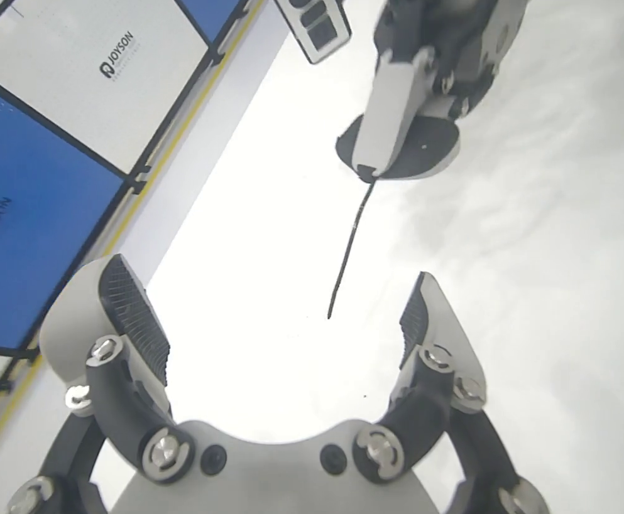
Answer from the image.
Camera-to-spot at pixel 229,268 range? Roughly is fine. Say it as you would aloud.
thirty-seven centimetres
Is the spot at pixel 269,49 farther from the camera than the spot at pixel 32,391, or is it the other way around?
the spot at pixel 269,49
Is the spot at pixel 288,400 in excess of 10 centimetres from the lens? Return a boolean.
true
